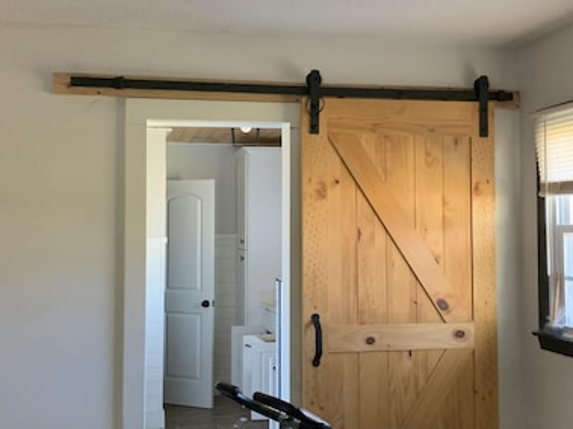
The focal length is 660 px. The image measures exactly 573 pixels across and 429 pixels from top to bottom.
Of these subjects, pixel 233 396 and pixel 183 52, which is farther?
pixel 183 52

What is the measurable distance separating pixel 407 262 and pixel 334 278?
1.15ft

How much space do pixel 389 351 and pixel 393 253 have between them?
0.45 meters

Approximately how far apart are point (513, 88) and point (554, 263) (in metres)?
0.87

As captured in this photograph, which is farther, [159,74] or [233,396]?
[159,74]

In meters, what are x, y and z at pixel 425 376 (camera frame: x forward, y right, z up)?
(3.07, 0.64, -0.74)

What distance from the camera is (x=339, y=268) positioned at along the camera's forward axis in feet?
9.83

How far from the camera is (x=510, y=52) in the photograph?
322 cm

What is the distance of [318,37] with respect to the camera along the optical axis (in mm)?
3003

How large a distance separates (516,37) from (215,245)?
3.81 metres

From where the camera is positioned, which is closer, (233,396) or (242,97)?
(233,396)

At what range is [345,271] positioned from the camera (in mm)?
3002

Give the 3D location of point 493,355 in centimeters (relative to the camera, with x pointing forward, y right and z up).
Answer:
(314, 97, -66)

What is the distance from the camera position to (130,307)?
282 centimetres

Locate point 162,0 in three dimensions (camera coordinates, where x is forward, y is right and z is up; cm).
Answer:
(250, -47, 82)

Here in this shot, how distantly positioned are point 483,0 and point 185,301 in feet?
13.2

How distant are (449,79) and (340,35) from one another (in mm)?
585

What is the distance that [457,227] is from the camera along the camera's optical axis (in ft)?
10.2

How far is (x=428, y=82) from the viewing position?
3136 millimetres

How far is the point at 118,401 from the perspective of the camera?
2828mm

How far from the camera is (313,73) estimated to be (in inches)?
117
